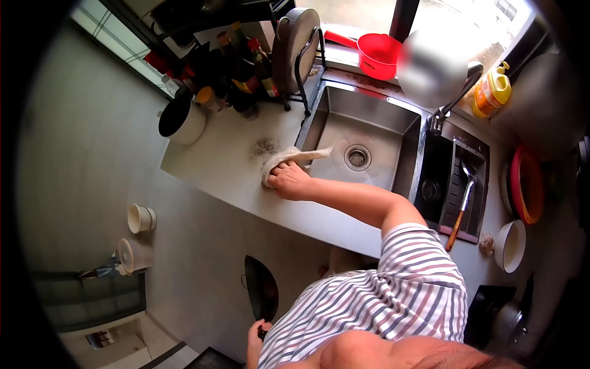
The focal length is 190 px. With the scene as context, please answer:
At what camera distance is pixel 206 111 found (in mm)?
644

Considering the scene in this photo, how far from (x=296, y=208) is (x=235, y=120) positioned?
15.20 inches

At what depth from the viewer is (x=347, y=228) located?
49.5 centimetres

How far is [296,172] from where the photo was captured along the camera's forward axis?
45.7cm

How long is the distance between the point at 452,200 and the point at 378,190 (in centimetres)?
42.0

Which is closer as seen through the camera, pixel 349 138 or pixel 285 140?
pixel 285 140

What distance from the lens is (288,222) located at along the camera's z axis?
0.538 metres

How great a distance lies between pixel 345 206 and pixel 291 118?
0.366m

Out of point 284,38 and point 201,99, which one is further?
point 201,99

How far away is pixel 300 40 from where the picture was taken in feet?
1.242

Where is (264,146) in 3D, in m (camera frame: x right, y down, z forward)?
(-0.129, -0.124, 0.598)

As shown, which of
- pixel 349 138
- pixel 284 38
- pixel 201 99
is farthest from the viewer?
pixel 349 138

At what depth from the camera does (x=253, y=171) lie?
0.585 m

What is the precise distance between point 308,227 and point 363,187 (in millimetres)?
205

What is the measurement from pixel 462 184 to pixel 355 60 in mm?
644

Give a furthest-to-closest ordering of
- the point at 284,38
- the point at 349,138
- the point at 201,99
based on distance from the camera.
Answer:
the point at 349,138
the point at 201,99
the point at 284,38

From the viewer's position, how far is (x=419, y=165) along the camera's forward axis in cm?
52.4

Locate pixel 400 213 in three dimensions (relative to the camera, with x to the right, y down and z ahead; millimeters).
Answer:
(176, 53, 312)

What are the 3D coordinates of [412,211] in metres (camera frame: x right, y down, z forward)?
(0.202, 0.050, 0.312)

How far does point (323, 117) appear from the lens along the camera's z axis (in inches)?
28.42

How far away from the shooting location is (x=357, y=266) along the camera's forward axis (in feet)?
1.968

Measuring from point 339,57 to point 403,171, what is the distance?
493mm
